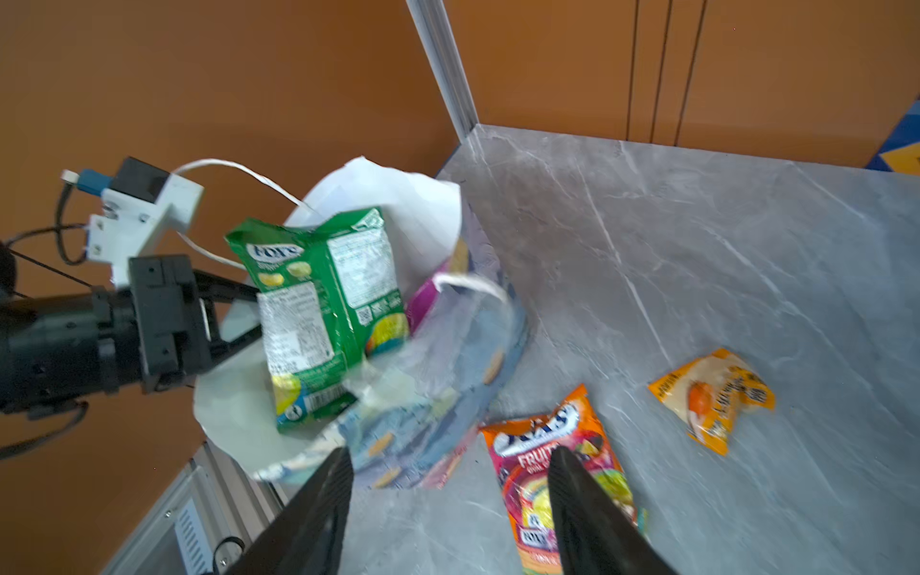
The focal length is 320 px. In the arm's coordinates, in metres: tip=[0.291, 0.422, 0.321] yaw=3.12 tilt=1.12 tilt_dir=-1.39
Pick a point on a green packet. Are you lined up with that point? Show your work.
Green packet: pixel (324, 272)
Spot straight below the gripper: (563, 508)
Offset right in the picture ≈ -0.121 m
Offset up in the picture ≈ 0.128 m
Picture right, in the arm's axes = (cos(yaw), sin(yaw)) = (cos(3.12), sin(3.12)) = (-1.000, 0.022)
Picture up, in the arm's axes = (-sin(yaw), cos(yaw)) = (-0.022, -1.000)
Move = offset right · picture right + offset up · picture up = -0.121 · (-1.000, 0.022) + 0.128 · (-0.022, -1.000) = (0.118, -0.131) m
Goal = tip + move = (0.291, 0.422) + (0.118, -0.131) = (0.409, 0.291) m
Length of the move = √(0.118² + (-0.131)²) = 0.176 m
Lined up (within 0.02 m)? 0.176 ≥ 0.02, so no
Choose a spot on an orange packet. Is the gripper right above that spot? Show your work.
Orange packet: pixel (717, 386)
Spot straight below the gripper: (563, 508)
Offset right in the picture ≈ 0.159 m
Offset up in the picture ≈ 0.089 m
Picture right, in the arm's axes = (cos(yaw), sin(yaw)) = (cos(3.12), sin(3.12)) = (-1.000, 0.022)
Picture up, in the arm's axes = (-sin(yaw), cos(yaw)) = (-0.022, -1.000)
Move = offset right · picture right + offset up · picture up = 0.159 · (-1.000, 0.022) + 0.089 · (-0.022, -1.000) = (-0.161, -0.086) m
Goal = tip + move = (0.291, 0.422) + (-0.161, -0.086) = (0.130, 0.336) m
Length of the move = √((-0.161)² + (-0.086)²) = 0.183 m
Lined up (within 0.02 m)? 0.183 ≥ 0.02, so no
